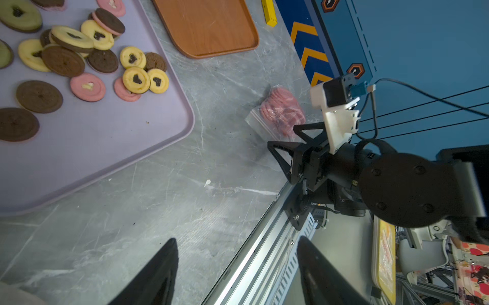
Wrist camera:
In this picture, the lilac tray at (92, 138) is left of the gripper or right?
Hmm, left.
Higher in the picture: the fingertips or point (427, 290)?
The fingertips are higher in the picture.
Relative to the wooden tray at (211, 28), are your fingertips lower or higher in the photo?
The fingertips are lower in the photo.
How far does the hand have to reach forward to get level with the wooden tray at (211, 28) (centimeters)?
About 33.0 centimeters.
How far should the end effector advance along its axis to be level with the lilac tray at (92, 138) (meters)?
That'd be 0.117 meters.
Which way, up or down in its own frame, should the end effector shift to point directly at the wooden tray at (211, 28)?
Go up.
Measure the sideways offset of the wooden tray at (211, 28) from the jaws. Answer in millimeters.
About 53 millimeters left.
